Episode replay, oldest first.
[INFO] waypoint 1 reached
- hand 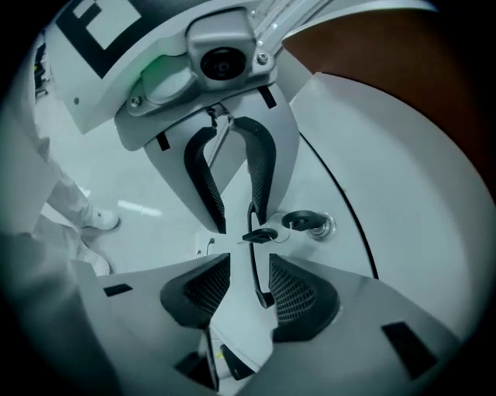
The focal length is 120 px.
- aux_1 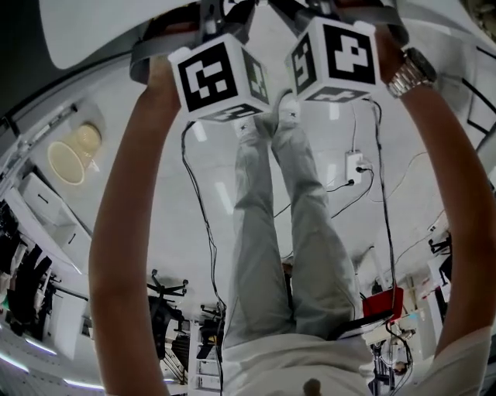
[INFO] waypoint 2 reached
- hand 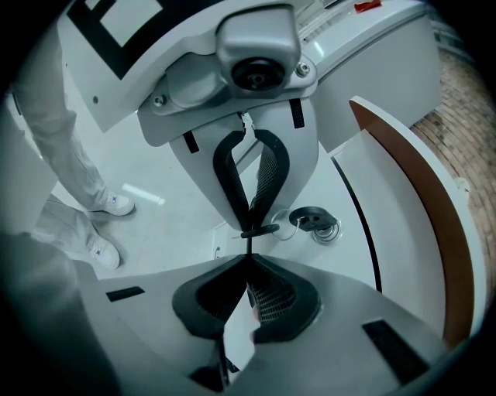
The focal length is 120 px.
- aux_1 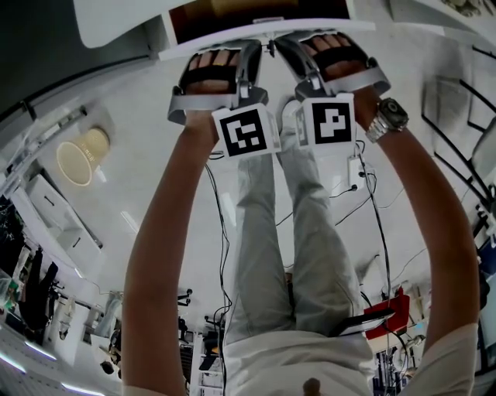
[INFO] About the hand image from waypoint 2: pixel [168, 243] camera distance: 52 cm
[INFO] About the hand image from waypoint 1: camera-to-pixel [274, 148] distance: 10 cm
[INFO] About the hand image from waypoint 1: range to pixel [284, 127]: 10 cm
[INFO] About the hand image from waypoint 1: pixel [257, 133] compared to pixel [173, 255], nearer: Pixel [257, 133]
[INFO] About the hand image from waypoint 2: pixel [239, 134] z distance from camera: 9 cm
